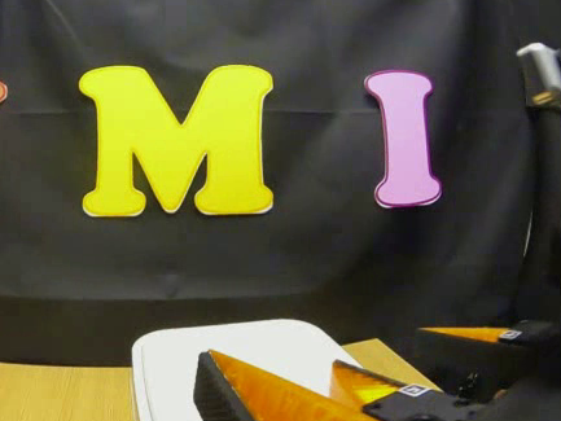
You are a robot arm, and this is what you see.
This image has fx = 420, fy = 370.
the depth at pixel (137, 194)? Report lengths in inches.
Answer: It's roughly 26.4 inches from the lens.
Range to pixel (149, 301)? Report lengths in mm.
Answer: Roughly 699 millimetres.
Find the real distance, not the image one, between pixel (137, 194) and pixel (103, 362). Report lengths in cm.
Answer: About 37.1 centimetres, straight-line.
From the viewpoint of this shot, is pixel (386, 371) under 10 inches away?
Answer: No.
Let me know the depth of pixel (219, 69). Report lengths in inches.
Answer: The depth is 27.4 inches.
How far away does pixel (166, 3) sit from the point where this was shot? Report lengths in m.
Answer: Close to 0.649 metres.
